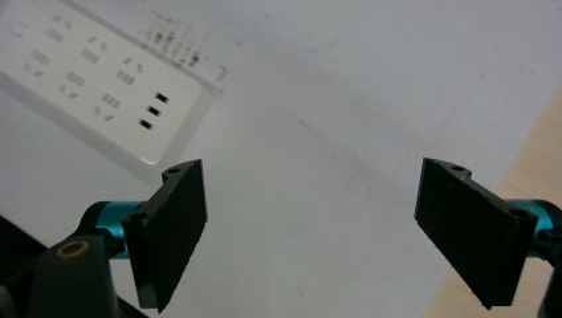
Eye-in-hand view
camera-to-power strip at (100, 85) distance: 262 mm.
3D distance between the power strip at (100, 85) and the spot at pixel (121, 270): 179 mm.
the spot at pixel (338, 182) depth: 273 mm.
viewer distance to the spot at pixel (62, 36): 265 mm.
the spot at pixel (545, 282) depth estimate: 262 mm.
